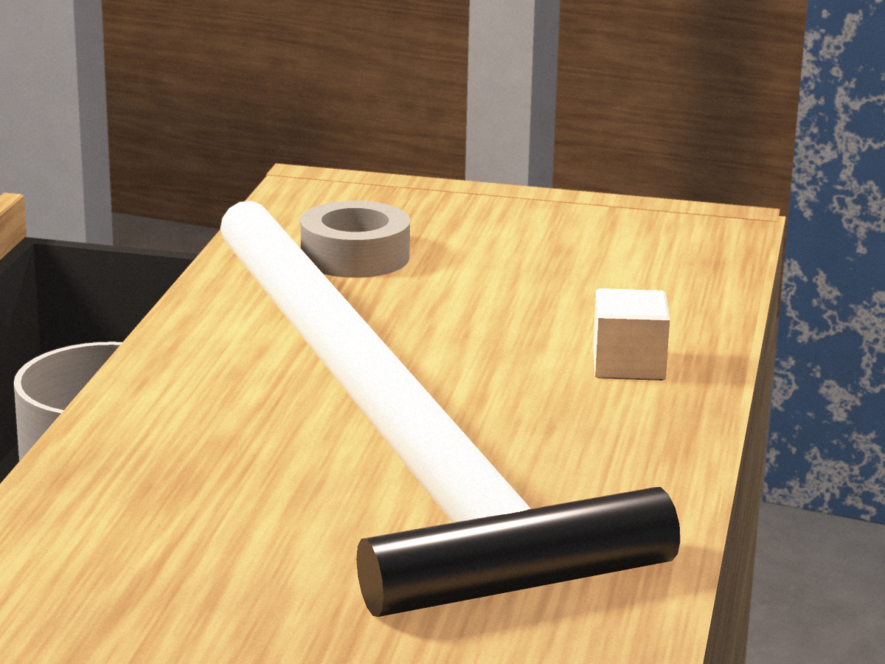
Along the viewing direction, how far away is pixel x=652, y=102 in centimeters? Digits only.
409.3
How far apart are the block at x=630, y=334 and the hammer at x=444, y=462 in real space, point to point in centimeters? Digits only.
14.4
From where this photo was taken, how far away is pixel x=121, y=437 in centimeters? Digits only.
83.1
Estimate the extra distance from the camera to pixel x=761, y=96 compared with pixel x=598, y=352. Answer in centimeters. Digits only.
312.8
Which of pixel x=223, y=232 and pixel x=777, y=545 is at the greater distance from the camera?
pixel x=777, y=545
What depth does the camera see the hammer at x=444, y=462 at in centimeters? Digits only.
76.7
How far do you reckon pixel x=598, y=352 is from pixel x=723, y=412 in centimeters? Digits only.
5.9
